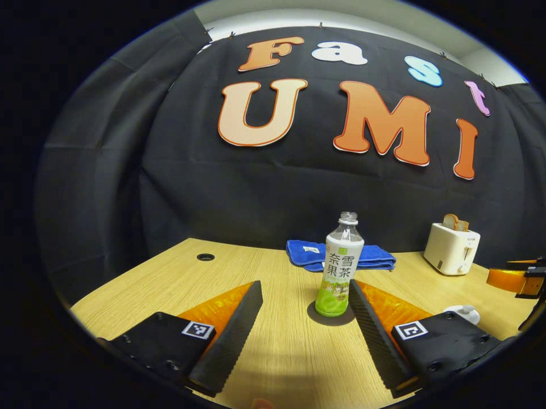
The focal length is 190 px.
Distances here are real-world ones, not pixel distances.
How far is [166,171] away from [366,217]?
0.718 metres

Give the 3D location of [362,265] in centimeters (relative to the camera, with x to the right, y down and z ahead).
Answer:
(23.1, 18.5, 41.1)

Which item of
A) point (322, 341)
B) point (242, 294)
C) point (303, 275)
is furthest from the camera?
point (303, 275)

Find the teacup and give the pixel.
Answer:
(462, 313)

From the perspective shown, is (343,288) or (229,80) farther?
(229,80)

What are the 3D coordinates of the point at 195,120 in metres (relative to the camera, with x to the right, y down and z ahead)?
(-0.288, -0.335, 0.543)

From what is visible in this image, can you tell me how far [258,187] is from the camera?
1.807 ft

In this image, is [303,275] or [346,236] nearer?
[346,236]

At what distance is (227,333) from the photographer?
0.225ft

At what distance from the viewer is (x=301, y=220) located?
0.555 metres

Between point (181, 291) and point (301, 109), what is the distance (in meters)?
0.608

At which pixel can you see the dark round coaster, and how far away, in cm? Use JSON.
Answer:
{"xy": [331, 321], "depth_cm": 20.8}

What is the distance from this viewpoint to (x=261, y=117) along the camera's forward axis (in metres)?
0.502

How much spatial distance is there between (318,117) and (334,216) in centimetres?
35.4

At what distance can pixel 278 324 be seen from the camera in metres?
0.214

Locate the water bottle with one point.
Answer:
[339, 264]

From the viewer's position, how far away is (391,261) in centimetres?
40.4

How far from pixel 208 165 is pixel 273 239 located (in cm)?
35.1

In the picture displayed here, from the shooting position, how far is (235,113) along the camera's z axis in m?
0.508

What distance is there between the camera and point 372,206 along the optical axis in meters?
0.517
